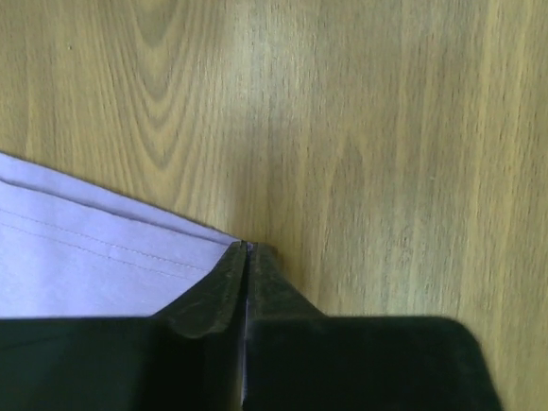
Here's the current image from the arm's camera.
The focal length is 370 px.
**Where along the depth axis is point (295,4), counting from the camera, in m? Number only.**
0.136

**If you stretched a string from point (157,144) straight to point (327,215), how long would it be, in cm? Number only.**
7.4

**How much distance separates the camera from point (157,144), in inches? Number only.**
5.9

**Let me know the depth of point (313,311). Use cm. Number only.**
8.0

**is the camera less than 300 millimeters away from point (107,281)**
Yes.

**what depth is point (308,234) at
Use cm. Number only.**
15.0

